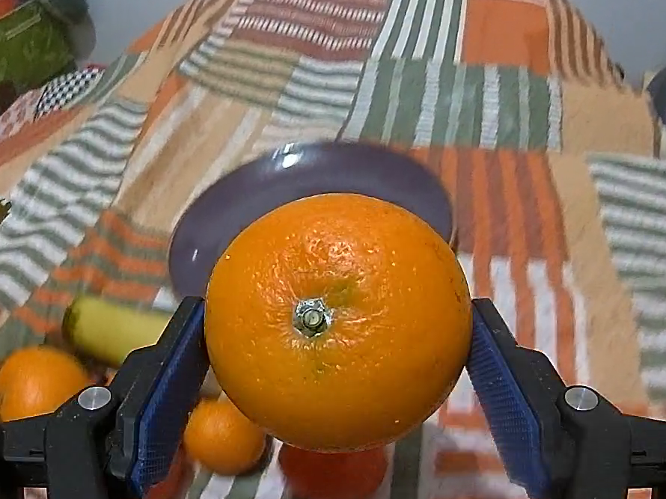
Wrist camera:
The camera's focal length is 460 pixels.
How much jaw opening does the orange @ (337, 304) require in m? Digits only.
0.061
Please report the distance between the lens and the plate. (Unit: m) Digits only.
0.358
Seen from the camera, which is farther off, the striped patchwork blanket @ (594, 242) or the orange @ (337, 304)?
striped patchwork blanket
